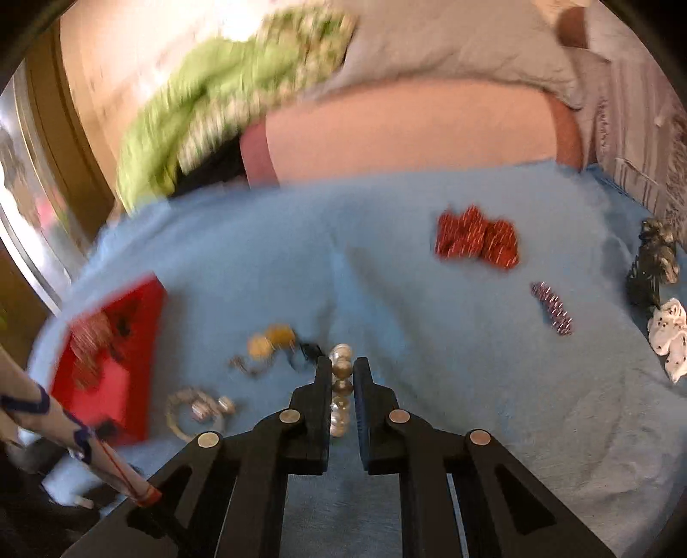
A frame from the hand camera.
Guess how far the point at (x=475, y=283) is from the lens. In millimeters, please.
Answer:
Around 222 millimeters.
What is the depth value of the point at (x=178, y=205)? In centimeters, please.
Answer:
Around 53 centimeters.
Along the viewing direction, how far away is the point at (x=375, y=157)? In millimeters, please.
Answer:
Around 462 millimeters.
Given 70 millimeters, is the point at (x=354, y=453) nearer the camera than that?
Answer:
No.
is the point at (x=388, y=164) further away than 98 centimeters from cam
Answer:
No.
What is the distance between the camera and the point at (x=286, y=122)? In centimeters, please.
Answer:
Around 46 centimeters.
